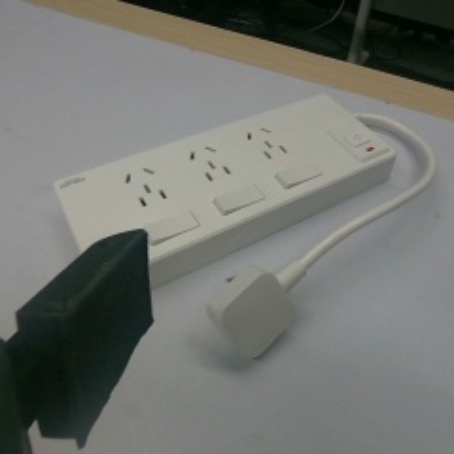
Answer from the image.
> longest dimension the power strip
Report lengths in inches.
Roughly 8.1 in
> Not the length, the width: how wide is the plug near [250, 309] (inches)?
Roughly 1.4 in
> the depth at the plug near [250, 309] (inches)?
Roughly 7.7 in
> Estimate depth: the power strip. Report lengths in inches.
Roughly 10.1 in
